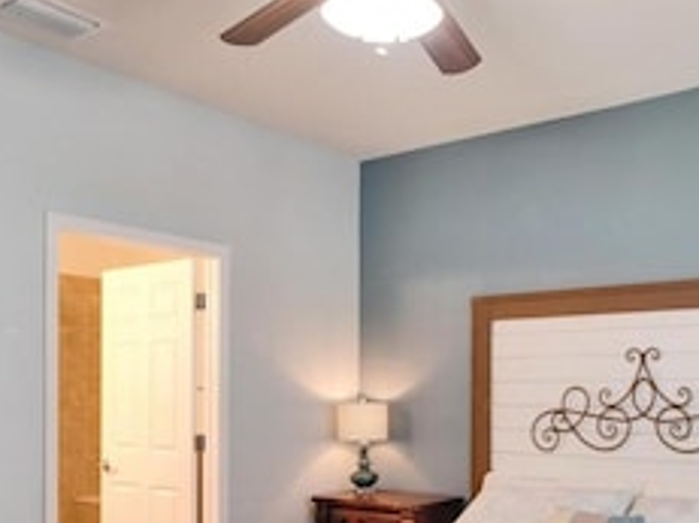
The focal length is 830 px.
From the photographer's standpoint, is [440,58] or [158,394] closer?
[440,58]

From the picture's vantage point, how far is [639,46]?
3.43 metres

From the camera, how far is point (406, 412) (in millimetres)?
4830

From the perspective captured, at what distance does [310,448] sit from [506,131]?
2.10m

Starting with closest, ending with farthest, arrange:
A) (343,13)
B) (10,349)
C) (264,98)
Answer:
(343,13) → (10,349) → (264,98)

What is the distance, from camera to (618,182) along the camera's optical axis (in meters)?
4.13

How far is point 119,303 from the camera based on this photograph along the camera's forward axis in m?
4.97

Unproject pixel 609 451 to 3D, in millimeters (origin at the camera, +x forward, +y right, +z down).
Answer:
(3863, 1289, 939)

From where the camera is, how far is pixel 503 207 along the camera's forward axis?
15.1 ft

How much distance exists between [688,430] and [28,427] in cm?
289

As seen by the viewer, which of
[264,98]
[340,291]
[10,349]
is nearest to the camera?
[10,349]

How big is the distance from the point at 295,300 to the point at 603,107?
1964 millimetres

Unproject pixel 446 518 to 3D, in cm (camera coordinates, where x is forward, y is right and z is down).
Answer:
(439, 54, 142)

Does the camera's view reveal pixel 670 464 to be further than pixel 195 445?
No

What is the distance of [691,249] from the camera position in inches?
150

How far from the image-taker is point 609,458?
386 centimetres

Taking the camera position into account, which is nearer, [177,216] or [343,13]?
[343,13]

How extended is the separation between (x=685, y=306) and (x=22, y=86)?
9.86ft

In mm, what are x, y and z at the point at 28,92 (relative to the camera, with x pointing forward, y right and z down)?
(3799, -1259, -647)

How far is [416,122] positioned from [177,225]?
1.33 metres

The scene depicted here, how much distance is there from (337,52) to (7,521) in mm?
2344

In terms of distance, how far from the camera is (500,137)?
4.67 metres

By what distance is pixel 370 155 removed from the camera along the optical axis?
5.18 meters
